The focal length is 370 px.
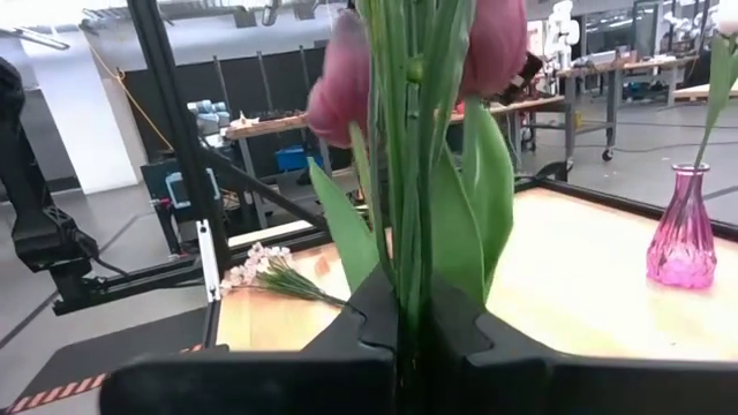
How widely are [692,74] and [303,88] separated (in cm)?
507.7

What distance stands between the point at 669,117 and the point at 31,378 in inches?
274.52

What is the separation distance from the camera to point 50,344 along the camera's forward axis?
2.299 m

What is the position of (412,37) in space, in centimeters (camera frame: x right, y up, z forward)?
(0.9, 3.7, 8.1)

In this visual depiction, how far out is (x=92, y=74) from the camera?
483.6 centimetres

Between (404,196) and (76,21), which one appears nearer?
(404,196)

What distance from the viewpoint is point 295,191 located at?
3.199m

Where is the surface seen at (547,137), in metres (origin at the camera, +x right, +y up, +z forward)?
(2.203, 0.892, 4.630)

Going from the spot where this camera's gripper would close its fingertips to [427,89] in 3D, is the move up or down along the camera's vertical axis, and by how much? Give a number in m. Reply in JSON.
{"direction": "up", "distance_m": 0.045}

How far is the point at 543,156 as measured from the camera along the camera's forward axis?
411.8cm

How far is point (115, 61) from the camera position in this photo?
4860mm

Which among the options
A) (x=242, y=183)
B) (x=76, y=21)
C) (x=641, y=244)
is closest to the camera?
(x=641, y=244)

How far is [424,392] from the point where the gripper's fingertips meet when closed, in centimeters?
3.4

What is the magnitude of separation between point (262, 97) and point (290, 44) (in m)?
0.790

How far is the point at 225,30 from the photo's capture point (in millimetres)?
4618

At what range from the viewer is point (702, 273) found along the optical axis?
1.463ft

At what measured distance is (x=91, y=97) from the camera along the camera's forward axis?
16.033 ft

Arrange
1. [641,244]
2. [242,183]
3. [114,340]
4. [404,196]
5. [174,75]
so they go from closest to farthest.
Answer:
1. [404,196]
2. [641,244]
3. [174,75]
4. [242,183]
5. [114,340]

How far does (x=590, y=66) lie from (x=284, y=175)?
3.124 meters

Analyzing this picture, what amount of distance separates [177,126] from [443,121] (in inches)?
25.61

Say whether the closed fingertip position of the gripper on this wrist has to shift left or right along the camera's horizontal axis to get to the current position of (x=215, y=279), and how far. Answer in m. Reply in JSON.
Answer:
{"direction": "left", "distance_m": 0.274}

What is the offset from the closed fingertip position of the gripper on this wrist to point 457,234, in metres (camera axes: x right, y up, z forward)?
(0.015, 0.011, 0.000)

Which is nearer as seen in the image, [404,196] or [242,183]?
[404,196]

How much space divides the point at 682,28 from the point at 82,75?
300.61 inches

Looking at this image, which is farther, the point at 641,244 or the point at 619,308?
the point at 641,244

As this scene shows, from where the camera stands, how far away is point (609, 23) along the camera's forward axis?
442.0 centimetres

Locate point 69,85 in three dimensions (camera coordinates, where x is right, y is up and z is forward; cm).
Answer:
(-388.4, 160.1, 479.3)
